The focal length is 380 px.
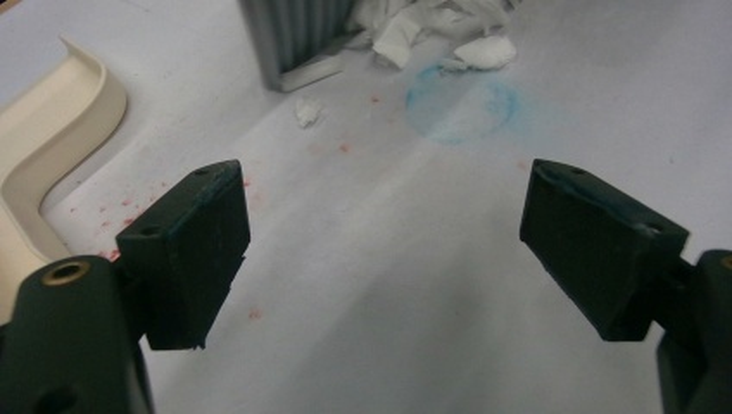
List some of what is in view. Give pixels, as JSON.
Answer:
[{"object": "faint blue ring stain", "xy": [463, 102]}]

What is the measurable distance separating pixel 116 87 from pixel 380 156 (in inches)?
6.09

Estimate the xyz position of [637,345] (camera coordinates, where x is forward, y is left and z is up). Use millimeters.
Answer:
(102, -75, -38)

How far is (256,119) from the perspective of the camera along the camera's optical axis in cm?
18.0

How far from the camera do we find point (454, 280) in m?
0.12

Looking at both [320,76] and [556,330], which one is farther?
[320,76]

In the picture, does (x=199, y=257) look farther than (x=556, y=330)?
No

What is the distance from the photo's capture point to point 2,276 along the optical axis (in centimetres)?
13.9

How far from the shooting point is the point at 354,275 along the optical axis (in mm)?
130

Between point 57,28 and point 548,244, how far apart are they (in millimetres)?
366

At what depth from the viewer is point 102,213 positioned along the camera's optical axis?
0.559 feet

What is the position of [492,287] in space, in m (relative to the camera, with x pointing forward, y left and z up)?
(0.118, -0.040, -0.025)

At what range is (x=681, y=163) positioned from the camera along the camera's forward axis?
0.13 meters

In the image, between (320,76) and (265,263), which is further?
(320,76)

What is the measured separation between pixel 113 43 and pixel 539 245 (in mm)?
292

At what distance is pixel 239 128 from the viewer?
18.0 centimetres

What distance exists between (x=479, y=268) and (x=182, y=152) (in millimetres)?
145

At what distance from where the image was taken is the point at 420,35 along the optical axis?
185 millimetres
